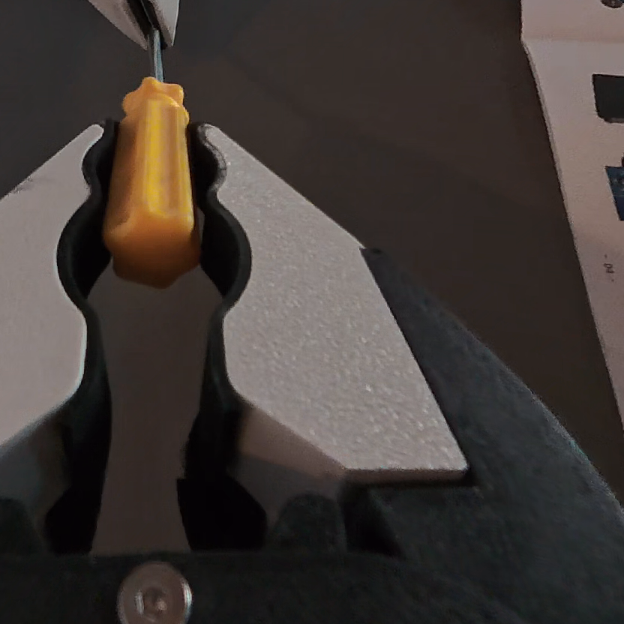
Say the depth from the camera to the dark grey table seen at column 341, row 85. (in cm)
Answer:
Around 24.5 centimeters
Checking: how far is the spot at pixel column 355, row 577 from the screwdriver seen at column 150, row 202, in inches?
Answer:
Around 2.3 inches
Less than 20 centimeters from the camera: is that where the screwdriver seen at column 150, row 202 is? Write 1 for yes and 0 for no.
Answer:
1
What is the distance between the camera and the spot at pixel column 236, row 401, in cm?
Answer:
Around 7.5 centimeters
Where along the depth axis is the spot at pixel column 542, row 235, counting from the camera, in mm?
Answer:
Around 238 millimeters
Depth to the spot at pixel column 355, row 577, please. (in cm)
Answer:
Around 6.0 centimeters
